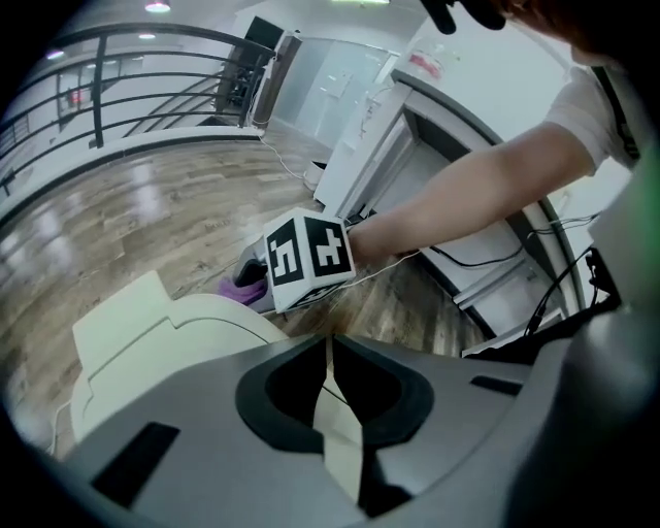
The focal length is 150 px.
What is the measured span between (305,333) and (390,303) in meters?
0.489

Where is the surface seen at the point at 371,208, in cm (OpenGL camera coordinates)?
(34.5, 41.1, -121.7)

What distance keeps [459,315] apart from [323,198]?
4.796 ft

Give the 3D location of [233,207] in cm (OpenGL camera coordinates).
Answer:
(-49.1, 26.3, -70.6)

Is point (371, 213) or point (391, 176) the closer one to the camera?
point (391, 176)

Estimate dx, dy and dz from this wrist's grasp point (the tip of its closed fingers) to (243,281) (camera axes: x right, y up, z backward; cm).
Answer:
(-13.9, 2.0, -11.1)

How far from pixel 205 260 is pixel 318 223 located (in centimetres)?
57.1

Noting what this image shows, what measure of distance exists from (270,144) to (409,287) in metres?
2.053

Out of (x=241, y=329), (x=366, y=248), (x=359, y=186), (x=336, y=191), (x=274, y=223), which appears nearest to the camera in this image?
(x=241, y=329)

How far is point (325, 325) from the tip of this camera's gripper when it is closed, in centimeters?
48.6

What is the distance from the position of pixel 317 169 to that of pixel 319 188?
0.165m

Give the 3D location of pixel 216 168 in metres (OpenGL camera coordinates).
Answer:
(-0.777, 0.622, -0.842)

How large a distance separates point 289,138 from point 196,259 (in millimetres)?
2462

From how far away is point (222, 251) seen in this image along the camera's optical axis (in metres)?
0.544

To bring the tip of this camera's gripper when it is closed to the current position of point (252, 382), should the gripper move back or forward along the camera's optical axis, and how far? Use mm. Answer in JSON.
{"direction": "back", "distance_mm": 61}

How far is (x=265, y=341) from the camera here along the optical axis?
105 millimetres

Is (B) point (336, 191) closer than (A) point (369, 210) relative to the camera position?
Yes

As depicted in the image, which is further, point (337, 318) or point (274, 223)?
point (337, 318)

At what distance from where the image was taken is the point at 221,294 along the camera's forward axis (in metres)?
0.193

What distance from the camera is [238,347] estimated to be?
0.093 m

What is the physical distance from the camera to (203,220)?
0.581m

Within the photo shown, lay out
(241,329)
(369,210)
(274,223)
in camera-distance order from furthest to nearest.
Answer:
(369,210)
(274,223)
(241,329)

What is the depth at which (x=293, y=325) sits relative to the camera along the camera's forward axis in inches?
19.78

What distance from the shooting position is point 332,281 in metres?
0.132

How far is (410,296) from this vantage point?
0.898 m

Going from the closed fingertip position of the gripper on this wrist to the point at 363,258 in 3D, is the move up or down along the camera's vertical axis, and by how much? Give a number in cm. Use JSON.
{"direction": "up", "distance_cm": 5.4}

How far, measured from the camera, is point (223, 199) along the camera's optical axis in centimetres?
70.7
